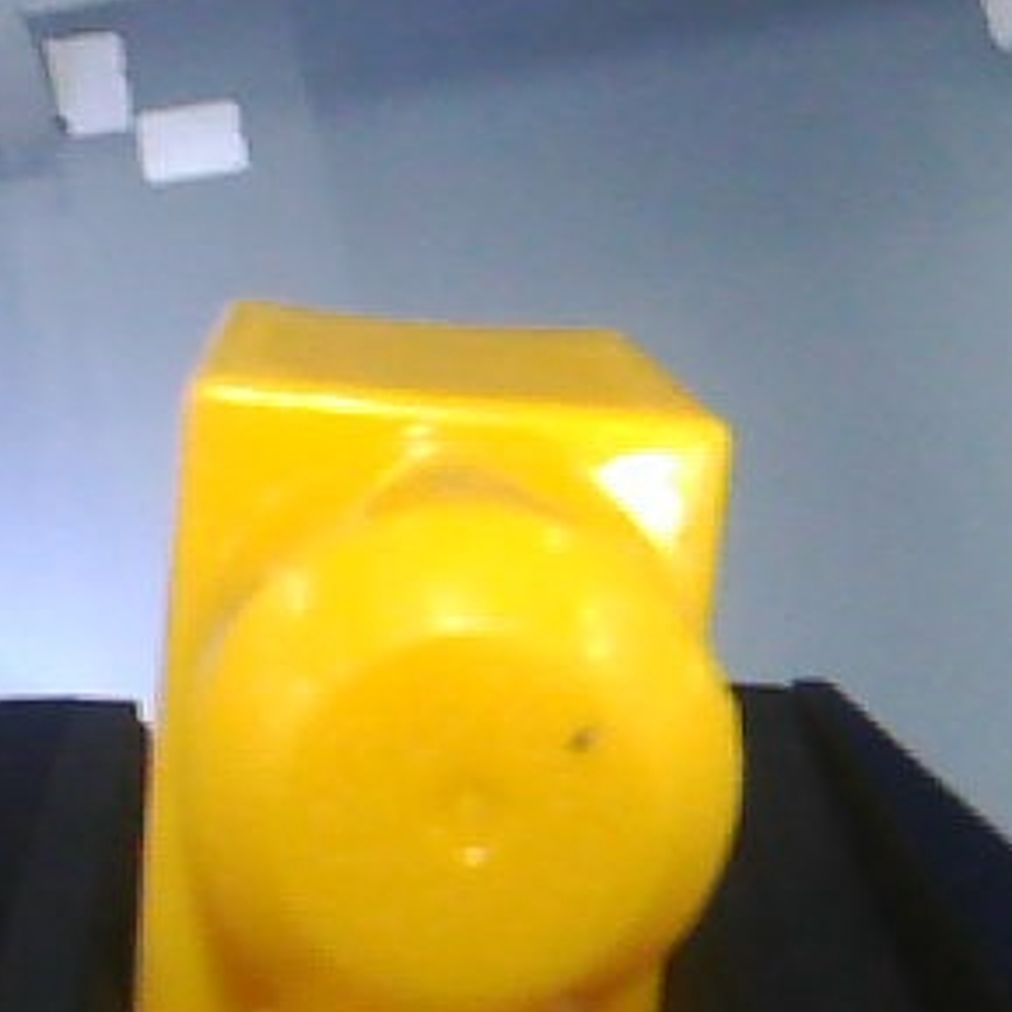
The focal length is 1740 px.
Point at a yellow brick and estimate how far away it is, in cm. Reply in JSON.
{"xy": [446, 733], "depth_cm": 9.1}
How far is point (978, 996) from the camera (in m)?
0.084
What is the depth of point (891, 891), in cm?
9.3
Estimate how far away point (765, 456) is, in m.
1.175
